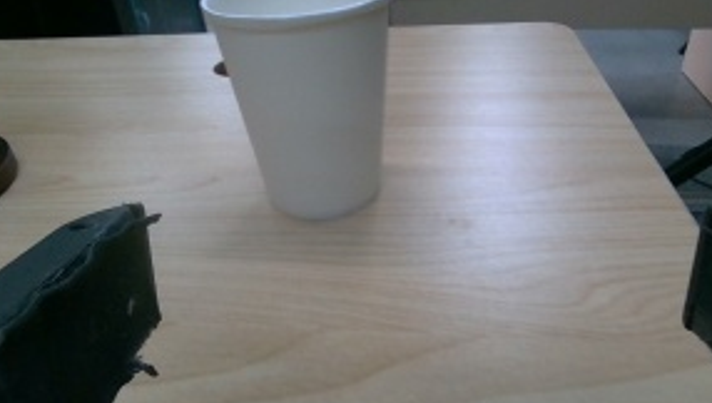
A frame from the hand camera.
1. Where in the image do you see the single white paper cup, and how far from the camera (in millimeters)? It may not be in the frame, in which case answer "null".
(304, 88), 197 millimetres
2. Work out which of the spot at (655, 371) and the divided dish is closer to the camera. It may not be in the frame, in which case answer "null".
null
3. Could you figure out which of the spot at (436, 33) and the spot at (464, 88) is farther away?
spot at (436, 33)
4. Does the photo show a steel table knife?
no
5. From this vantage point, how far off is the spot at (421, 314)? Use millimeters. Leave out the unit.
186
